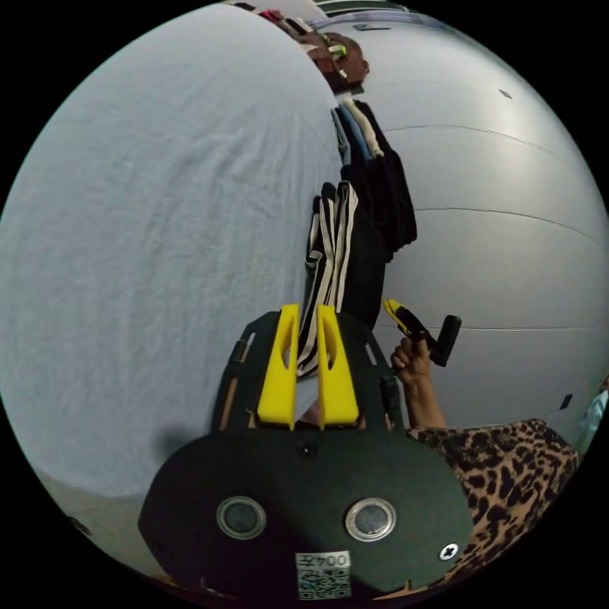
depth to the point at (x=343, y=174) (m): 0.457
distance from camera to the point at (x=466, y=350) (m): 0.665
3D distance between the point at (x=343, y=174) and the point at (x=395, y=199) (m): 0.179
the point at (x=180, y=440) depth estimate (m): 0.106
